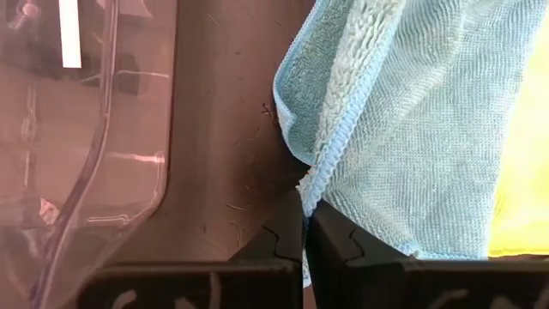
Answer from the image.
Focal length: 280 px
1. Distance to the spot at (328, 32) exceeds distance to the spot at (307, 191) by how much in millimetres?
Roughly 33 mm farther from the camera.
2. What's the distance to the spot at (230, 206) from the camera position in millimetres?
The spot at (230, 206) sits about 158 mm away.
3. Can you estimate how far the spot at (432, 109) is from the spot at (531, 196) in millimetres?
~83 mm
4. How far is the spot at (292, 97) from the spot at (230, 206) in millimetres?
roughly 70 mm
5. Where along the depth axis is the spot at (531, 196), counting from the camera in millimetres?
Depth: 158 mm.
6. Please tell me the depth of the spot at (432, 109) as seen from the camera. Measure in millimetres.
Depth: 142 mm.
